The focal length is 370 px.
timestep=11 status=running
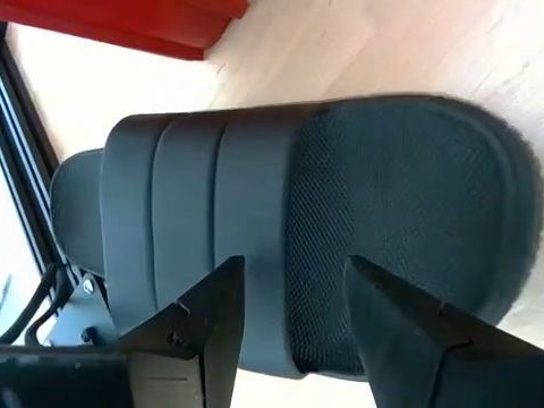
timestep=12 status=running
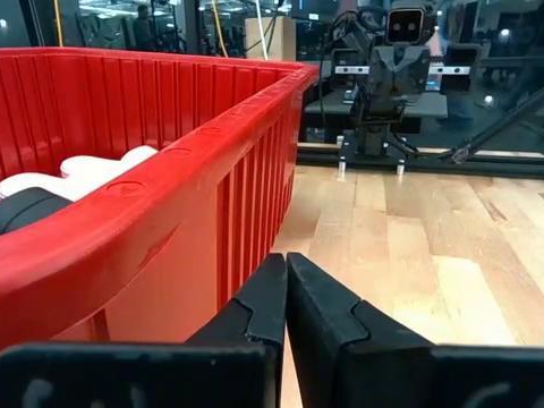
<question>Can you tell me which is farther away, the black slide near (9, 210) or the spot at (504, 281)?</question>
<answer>the spot at (504, 281)</answer>
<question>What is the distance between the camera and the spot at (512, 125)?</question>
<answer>around 650 mm</answer>
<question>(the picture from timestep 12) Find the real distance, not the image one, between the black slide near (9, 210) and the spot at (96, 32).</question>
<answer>around 4085 mm</answer>
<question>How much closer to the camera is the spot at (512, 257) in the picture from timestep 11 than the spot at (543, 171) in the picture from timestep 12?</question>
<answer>580 mm</answer>
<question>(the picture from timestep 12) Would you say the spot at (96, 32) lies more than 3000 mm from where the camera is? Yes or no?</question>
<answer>yes</answer>
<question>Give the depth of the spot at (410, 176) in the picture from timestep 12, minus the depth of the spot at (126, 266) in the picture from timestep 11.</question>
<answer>565 mm</answer>
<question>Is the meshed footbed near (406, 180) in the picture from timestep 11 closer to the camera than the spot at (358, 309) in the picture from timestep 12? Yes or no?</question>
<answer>no</answer>
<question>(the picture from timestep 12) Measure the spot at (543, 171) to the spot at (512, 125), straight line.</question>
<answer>around 113 mm</answer>
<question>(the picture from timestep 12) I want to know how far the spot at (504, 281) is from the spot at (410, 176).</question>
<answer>around 330 mm</answer>
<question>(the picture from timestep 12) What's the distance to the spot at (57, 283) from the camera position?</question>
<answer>around 68 mm</answer>
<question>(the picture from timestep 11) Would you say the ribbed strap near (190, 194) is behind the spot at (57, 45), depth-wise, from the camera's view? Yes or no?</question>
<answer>no</answer>
